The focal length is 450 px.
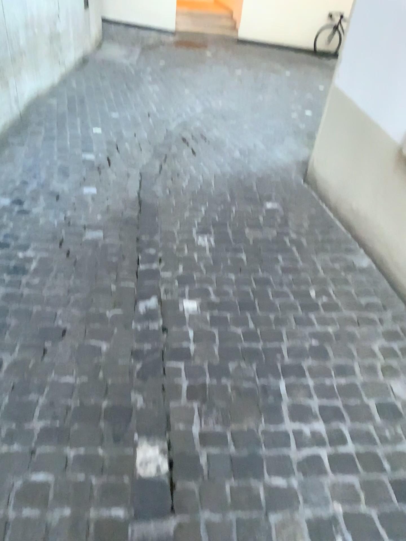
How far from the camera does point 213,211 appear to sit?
314 cm

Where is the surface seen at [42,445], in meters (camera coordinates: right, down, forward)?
(-0.51, 0.58, 1.45)

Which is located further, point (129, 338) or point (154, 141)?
point (154, 141)

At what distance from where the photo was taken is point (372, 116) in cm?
254

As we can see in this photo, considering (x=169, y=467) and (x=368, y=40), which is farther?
(x=368, y=40)

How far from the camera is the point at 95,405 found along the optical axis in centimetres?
161

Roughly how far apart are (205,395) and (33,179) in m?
2.31

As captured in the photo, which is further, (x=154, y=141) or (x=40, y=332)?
(x=154, y=141)

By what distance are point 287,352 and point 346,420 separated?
0.39m

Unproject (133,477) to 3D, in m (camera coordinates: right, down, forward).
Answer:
(-0.21, 0.66, 1.39)

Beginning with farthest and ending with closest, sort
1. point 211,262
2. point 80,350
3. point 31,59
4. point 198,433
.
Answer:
point 31,59, point 211,262, point 80,350, point 198,433

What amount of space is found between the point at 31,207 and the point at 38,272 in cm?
80

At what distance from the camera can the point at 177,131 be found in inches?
191

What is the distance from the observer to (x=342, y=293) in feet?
7.70

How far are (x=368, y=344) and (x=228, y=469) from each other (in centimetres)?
92

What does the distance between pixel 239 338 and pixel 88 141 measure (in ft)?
9.59

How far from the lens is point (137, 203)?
3.18m

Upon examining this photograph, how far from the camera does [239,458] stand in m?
1.48

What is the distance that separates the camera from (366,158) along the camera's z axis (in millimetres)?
2604

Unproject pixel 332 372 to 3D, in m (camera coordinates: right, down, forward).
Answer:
(0.53, 0.44, 1.85)

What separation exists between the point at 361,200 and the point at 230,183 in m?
1.24

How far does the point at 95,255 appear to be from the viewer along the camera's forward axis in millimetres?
2502

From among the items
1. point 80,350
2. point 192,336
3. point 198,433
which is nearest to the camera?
point 198,433
